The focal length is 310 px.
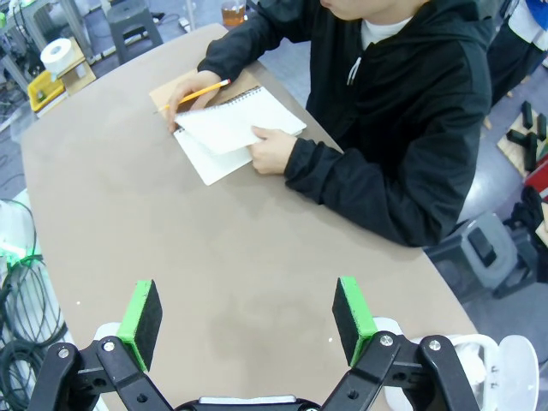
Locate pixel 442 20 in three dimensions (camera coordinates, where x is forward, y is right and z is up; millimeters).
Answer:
(347, 246, 282)

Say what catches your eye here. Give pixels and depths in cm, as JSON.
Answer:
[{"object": "notebook", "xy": [232, 129], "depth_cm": 56.5}]

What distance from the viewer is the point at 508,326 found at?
4.147ft

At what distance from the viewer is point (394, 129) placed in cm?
52.1

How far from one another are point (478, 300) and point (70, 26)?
298.4 centimetres

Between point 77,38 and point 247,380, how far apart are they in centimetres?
231.7

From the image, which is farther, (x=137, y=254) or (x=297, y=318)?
(x=137, y=254)

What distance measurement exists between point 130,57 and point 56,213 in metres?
1.853

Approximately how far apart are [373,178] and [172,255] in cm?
34.3

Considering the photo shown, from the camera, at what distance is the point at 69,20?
4.808 ft

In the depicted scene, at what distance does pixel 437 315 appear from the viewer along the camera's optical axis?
0.451m

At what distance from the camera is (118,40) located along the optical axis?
5.210 ft

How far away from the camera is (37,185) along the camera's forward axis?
52.9 centimetres

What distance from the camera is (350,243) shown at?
0.496 meters

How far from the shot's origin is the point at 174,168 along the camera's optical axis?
543 millimetres

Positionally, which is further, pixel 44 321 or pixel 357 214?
pixel 44 321

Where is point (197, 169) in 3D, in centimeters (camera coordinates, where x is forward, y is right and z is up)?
(54.2, -13.8, 7.9)

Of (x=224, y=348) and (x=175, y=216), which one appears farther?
(x=175, y=216)
